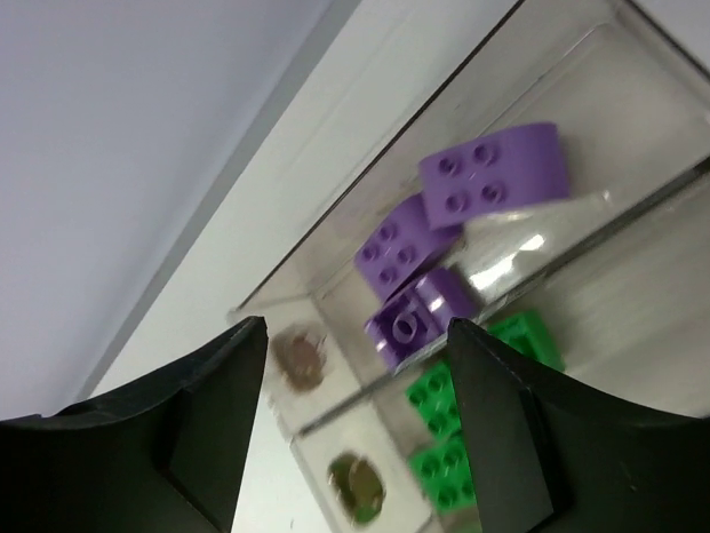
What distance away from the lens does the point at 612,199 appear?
0.615 ft

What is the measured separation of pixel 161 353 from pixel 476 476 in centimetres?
39.6

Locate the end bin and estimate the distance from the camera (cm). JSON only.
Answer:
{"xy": [645, 105], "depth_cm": 17.7}

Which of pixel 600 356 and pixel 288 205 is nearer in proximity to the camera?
pixel 600 356

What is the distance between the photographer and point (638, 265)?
18.4 centimetres

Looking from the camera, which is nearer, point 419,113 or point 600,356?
point 419,113

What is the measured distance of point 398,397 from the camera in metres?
0.270

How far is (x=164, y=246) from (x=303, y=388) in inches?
9.79

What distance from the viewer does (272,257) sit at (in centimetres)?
32.7

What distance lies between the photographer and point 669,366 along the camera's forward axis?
0.182 meters

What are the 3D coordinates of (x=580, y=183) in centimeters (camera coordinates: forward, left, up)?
(19.5, -9.8, 3.6)

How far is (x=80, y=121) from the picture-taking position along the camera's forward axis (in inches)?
10.67

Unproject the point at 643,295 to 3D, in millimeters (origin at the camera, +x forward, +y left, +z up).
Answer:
(185, -119, -12)

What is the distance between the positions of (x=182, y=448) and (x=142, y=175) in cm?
30.4

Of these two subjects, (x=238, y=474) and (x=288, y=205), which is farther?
(x=288, y=205)

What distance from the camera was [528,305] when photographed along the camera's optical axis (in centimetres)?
21.4

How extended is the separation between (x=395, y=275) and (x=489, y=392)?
13.4cm

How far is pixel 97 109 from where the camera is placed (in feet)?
0.886
